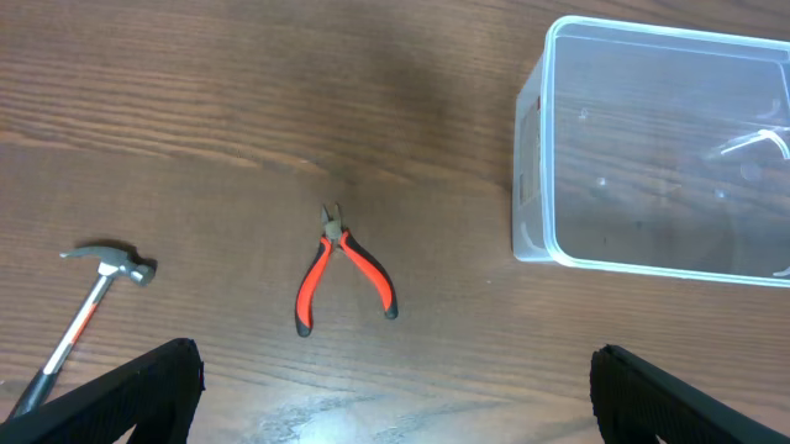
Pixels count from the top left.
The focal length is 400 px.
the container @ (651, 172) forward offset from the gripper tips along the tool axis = 295 millimetres
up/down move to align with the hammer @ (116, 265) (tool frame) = down: 97 millimetres
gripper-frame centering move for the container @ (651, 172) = right: 244 millimetres; down: 53 millimetres
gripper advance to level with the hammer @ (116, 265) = 195 millimetres
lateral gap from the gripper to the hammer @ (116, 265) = left: 222 millimetres
